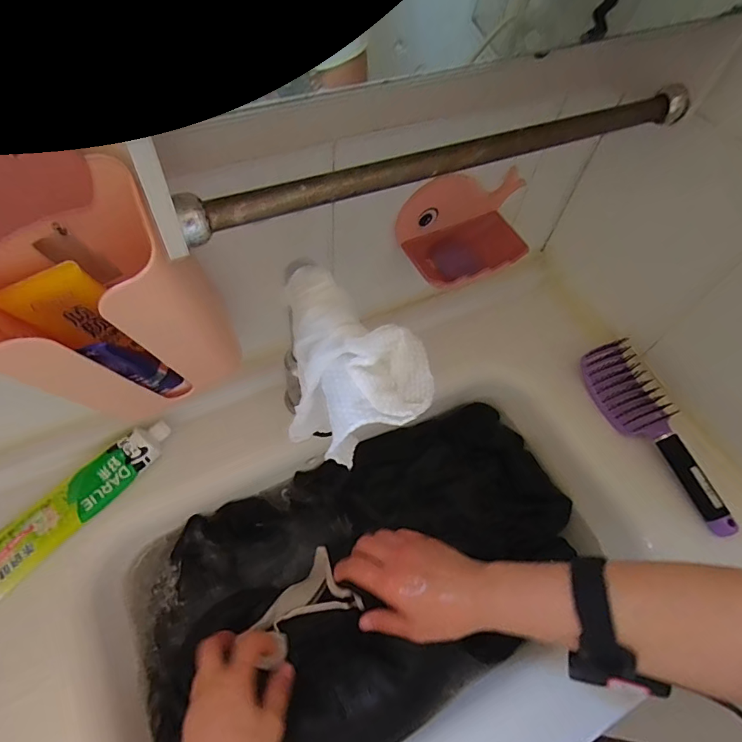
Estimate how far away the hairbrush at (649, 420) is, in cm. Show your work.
Edge pixels: (594, 348), (731, 535)
Actual size across the line of sight ~ 27.7 cm
Apparent size = sqrt((731 - 594)**2 + (535 - 348)**2) = 232 px
Focal length ~ 450 px
Distance from the camera = focal length * actual size / apparent size = 450 * 27.7 / 232 = 53.7 cm
